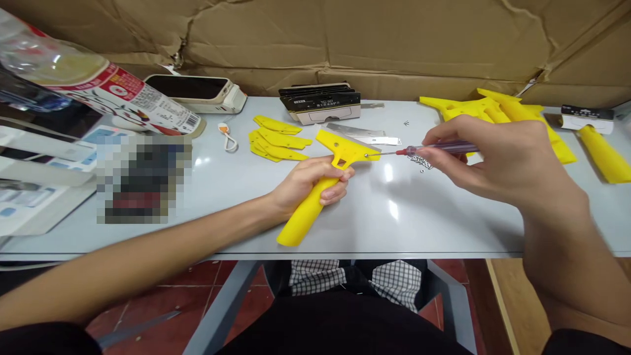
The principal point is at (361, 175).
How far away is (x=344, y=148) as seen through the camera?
0.204m

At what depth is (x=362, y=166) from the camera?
0.880ft

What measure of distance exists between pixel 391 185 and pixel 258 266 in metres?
0.453

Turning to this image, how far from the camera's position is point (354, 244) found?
0.728 ft

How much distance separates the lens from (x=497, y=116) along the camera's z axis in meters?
0.296

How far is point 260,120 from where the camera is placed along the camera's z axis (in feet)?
0.991

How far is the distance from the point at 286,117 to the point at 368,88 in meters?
0.186

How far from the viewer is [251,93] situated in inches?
13.26

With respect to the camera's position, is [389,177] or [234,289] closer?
[389,177]

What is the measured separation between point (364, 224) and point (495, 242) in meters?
0.192

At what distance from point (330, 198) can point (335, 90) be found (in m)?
0.218

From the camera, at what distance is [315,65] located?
288 mm

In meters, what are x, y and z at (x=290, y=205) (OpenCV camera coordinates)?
(-0.082, 0.046, 0.183)

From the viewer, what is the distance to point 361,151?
0.714 ft

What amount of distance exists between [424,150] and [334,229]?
18.5 cm

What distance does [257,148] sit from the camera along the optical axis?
0.914 ft

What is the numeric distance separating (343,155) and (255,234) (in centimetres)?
17.7

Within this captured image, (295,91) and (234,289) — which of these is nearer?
(295,91)

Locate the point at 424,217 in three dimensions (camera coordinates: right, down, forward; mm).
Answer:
(97, 83, 241)

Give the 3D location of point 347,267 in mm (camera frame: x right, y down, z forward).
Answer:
(-39, 354, 461)
